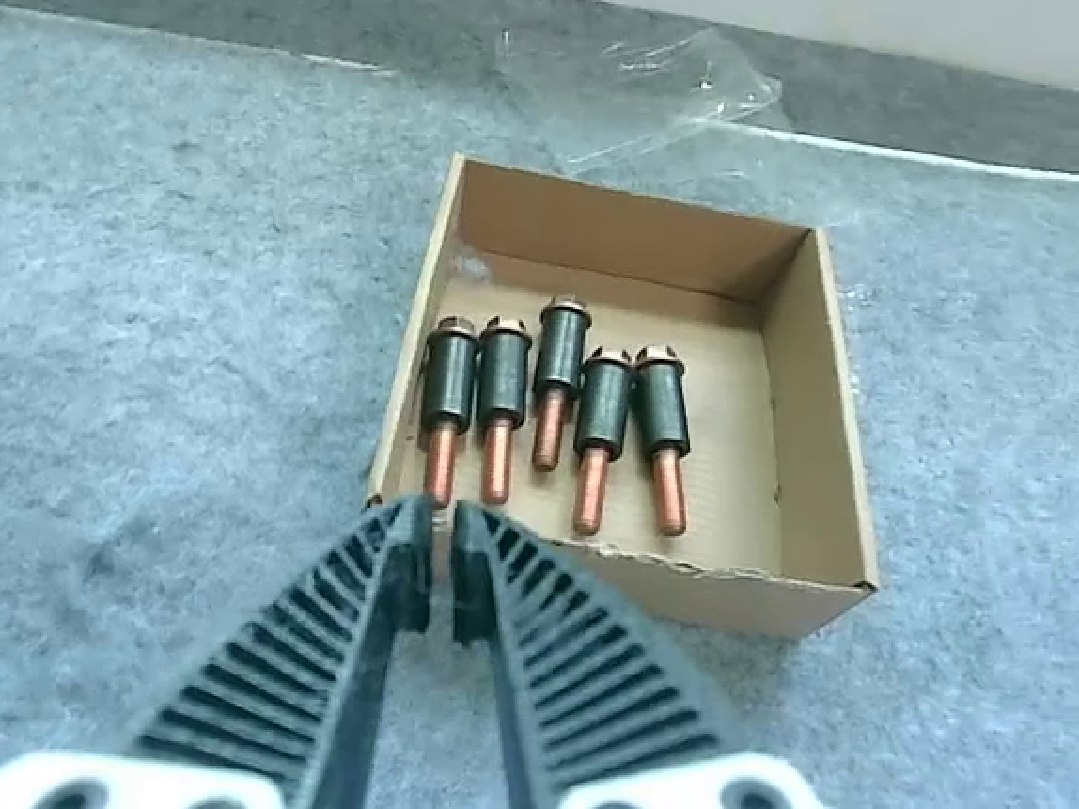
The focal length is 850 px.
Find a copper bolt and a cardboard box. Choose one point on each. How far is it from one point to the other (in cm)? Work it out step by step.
Copper bolt: pixel (668, 465), depth ≈ 30.2 cm
Cardboard box: pixel (722, 286), depth ≈ 36.3 cm
Offset in the image plane ≈ 7.8 cm
Depth offset = 36.3 − 30.2 = 6.1 cm
Distance = √(offset in the image plane² + depth offset²) = √(7.8² + 6.1²) = 9.9 cm
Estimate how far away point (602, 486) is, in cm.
29.6
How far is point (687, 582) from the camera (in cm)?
24.9
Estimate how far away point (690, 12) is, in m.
0.499
